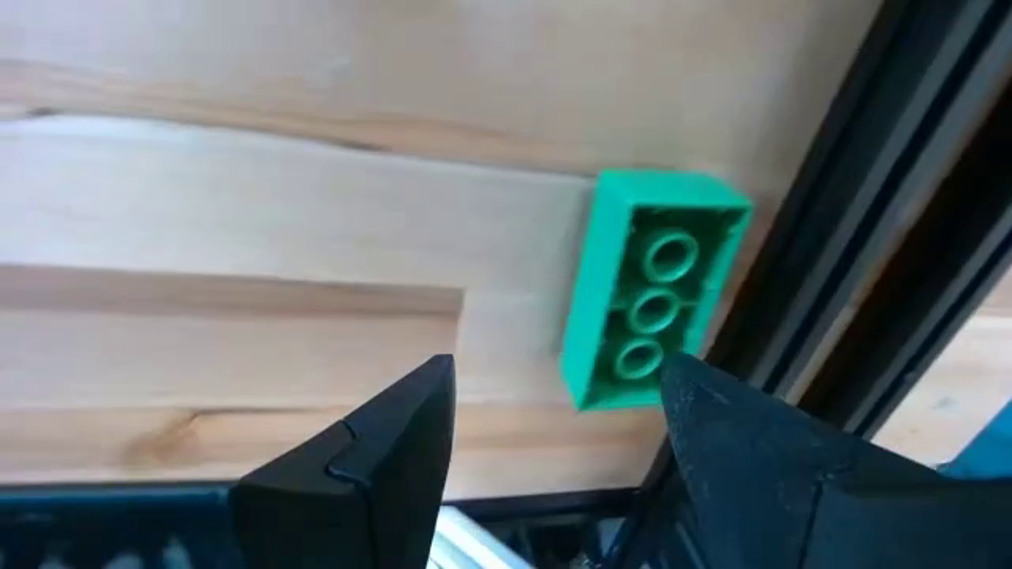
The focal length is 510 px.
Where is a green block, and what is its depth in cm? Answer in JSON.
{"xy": [669, 215], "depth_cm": 11.7}
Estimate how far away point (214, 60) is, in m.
0.098
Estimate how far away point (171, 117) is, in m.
0.101
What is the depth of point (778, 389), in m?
0.165
